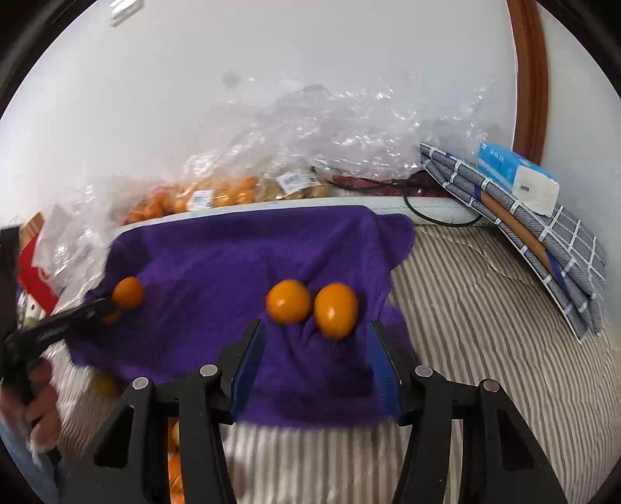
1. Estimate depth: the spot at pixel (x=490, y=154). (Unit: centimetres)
27.8 cm, roughly.
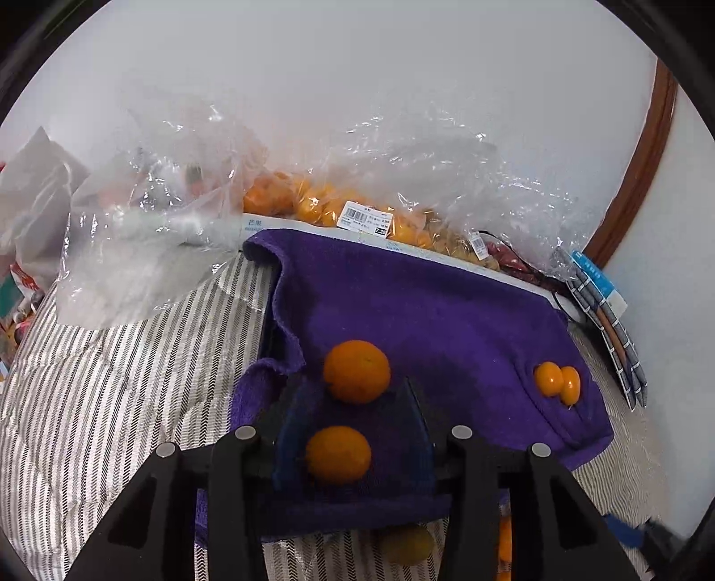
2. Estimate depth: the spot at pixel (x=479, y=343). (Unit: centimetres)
24.3 cm, roughly.
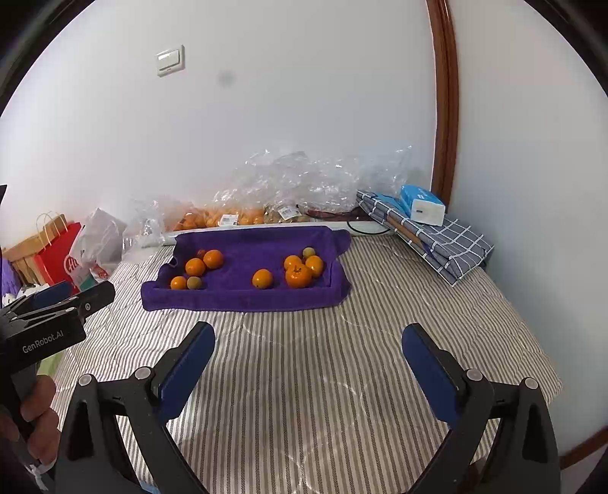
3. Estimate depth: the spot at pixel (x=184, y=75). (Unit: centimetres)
43.7 cm, roughly.
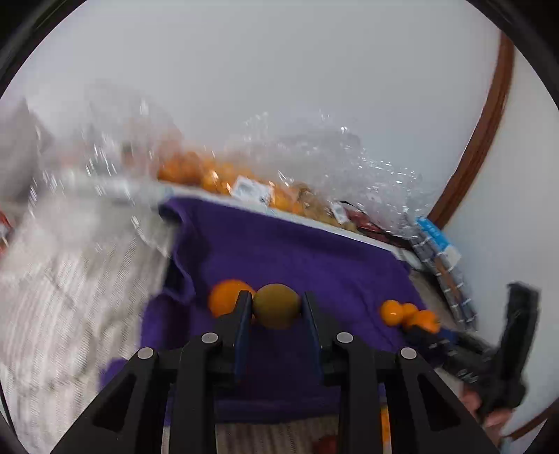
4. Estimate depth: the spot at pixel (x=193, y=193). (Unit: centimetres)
23.5 cm, roughly.
